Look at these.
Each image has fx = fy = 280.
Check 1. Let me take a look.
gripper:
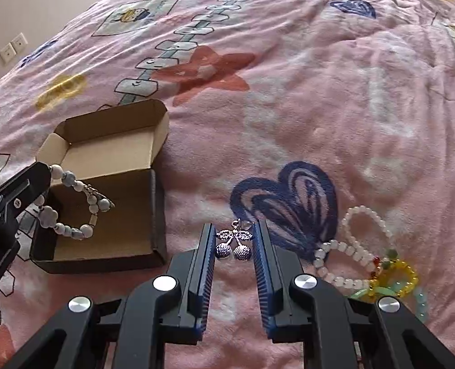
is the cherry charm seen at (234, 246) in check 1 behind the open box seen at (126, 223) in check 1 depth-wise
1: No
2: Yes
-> 1
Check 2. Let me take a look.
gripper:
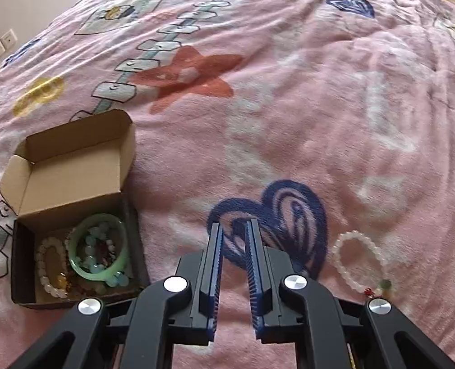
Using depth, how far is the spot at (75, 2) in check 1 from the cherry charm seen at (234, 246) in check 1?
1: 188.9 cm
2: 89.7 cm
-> 1
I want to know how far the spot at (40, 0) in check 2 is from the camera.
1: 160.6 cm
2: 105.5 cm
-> 2
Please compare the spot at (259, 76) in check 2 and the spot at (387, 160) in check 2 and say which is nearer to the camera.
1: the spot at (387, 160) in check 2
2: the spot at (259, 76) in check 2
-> 1
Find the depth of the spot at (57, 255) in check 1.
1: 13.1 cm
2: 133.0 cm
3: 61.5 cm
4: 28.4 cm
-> 4
